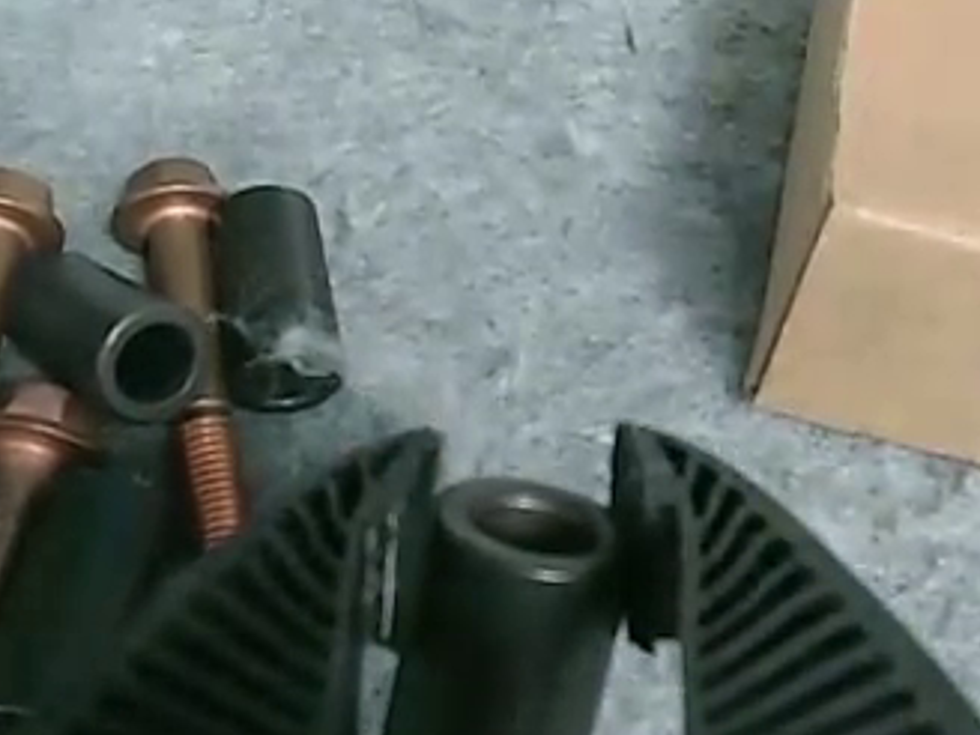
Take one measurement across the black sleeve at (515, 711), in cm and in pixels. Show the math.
Real size: about 1.9 cm
Endpoints: (395, 682), (592, 731)
Apparent size = sqrt((592 - 395)^2 + (731 - 682)^2) = 203 px
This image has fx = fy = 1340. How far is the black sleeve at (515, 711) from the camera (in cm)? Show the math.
Depth = focal length * real size / apparent size = 1340 * 1.9 / 203 = 12.5 cm
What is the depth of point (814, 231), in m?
0.19
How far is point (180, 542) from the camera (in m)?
0.20
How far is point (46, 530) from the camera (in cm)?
19.0
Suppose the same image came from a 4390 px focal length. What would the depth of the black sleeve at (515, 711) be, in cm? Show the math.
Depth = focal length * real size / apparent size = 4390 * 1.9 / 203 = 41.1 cm
